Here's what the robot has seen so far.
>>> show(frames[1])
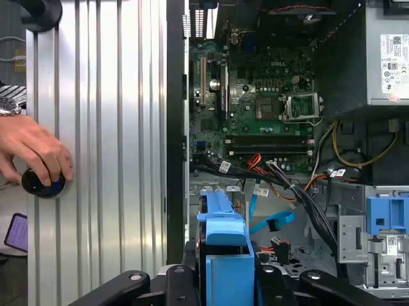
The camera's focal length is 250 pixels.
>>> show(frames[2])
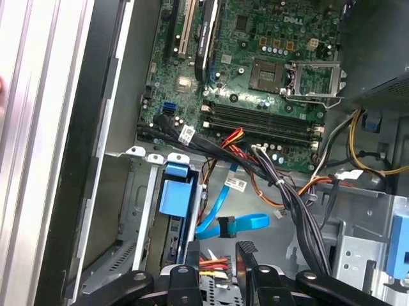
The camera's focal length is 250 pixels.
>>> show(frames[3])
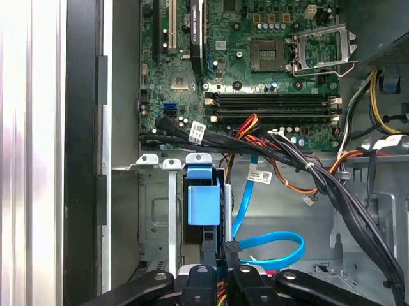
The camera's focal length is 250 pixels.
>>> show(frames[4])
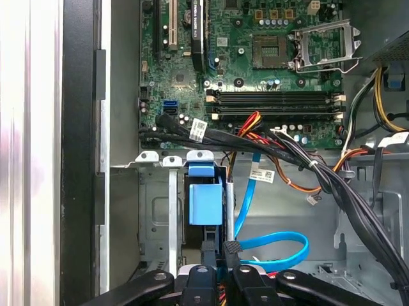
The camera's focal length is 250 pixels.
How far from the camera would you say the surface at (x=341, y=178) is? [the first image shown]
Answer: About 383 mm
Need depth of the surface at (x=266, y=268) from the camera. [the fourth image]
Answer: About 162 mm
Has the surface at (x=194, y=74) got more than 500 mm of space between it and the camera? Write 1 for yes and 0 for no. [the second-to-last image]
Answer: 0
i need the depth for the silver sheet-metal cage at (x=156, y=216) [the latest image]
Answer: About 317 mm
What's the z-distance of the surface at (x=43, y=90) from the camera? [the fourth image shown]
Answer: About 330 mm
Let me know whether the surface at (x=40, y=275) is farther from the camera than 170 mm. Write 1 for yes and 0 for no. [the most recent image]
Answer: 1
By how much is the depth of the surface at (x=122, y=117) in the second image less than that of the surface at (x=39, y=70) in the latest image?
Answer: 53 mm
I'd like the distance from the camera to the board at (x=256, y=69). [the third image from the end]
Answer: About 343 mm
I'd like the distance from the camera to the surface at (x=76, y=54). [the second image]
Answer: About 364 mm
